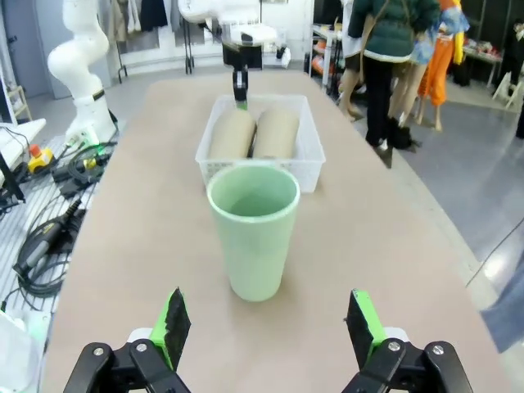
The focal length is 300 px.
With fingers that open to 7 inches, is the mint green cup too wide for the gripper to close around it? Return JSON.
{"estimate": false}

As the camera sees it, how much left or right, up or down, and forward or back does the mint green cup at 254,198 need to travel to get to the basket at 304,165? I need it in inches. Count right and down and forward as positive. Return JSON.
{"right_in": 3.0, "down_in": -2.3, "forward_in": 5.6}

